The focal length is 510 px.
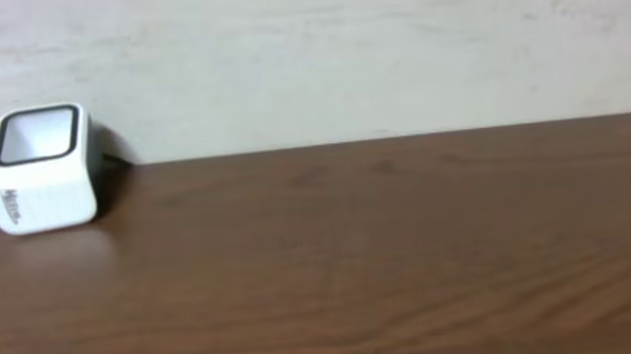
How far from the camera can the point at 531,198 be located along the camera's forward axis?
1.440ft

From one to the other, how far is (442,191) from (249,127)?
9.58 inches

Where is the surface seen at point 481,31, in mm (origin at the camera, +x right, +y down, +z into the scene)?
(182, -159, 549)

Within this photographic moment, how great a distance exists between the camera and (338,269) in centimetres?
38.7

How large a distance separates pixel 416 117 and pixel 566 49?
0.185m

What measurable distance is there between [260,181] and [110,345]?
23.3cm

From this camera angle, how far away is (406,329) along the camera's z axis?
1.045ft

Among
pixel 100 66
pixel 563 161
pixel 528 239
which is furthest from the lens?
pixel 100 66

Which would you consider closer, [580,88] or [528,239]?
[528,239]

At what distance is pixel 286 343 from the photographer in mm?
324

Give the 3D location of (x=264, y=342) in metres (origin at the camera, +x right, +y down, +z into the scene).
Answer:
(-0.033, 0.108, 0.328)

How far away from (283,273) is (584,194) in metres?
0.278

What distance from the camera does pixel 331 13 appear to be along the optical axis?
54.4 cm

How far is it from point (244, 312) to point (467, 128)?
0.368 metres

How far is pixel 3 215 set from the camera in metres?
0.482

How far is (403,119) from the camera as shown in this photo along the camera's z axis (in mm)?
594

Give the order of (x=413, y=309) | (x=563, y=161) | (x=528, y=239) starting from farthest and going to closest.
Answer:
(x=563, y=161) → (x=528, y=239) → (x=413, y=309)

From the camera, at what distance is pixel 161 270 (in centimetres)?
41.8

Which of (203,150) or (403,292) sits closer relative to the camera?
(403,292)

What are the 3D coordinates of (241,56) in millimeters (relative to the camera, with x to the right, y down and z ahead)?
(-77, -128, 565)

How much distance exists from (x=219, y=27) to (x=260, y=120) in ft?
0.354

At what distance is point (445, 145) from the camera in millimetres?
562

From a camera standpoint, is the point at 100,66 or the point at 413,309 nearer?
the point at 413,309
